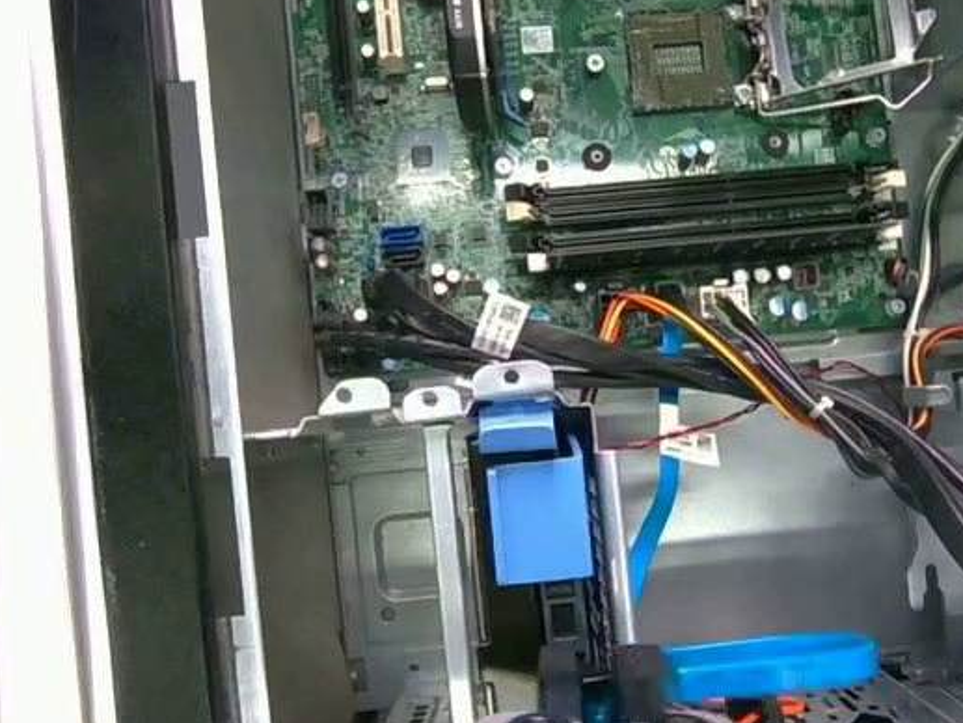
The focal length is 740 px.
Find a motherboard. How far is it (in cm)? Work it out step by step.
Pixel: (535, 125)
Edge pixels: (300, 139), (889, 139)
Apparent size = 889 - 300 = 589 px
True size ≈ 24.2 cm
Depth = focal length · true size / apparent size = 740 · 24.2 / 589 = 30.4 cm
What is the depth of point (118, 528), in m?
0.139
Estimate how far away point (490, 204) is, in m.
0.300
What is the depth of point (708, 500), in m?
0.322
